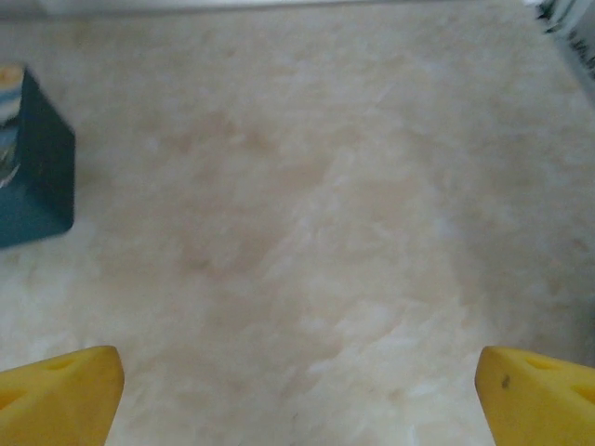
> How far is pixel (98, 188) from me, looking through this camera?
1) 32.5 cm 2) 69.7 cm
1
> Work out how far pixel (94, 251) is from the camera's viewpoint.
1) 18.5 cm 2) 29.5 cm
2
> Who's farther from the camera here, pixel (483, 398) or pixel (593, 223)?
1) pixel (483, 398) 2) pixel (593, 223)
2
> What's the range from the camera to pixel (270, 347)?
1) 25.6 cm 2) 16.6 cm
1
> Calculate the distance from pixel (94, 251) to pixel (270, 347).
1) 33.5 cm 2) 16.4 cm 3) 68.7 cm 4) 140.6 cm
2
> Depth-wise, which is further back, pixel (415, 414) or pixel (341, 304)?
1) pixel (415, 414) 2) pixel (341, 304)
2
